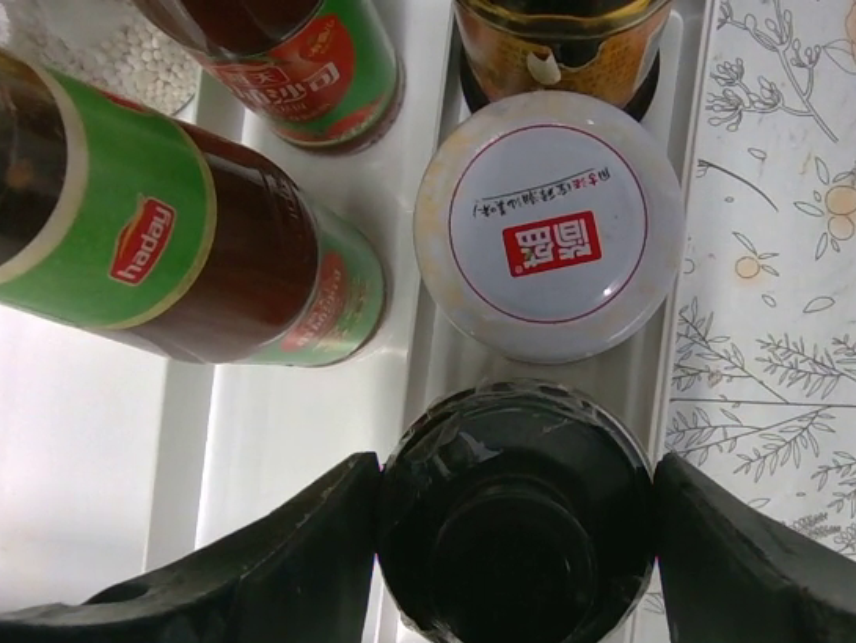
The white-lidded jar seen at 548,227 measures 0.059m across.
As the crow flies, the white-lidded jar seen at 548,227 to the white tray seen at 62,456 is 0.217m.
